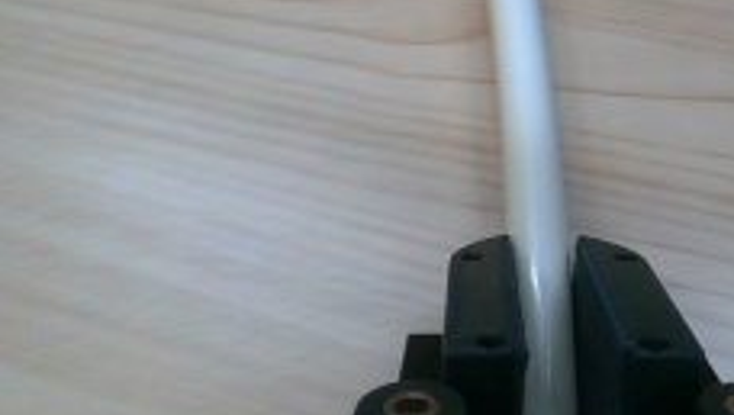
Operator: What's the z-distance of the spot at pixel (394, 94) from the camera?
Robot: Around 13.9 cm.
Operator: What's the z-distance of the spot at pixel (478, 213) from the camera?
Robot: Around 12.0 cm.
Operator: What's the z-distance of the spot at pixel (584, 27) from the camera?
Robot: Around 14.2 cm.
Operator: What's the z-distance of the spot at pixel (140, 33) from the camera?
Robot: Around 15.4 cm.
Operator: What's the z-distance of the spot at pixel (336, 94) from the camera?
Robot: Around 14.0 cm.
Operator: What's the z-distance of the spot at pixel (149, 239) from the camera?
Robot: Around 12.8 cm.
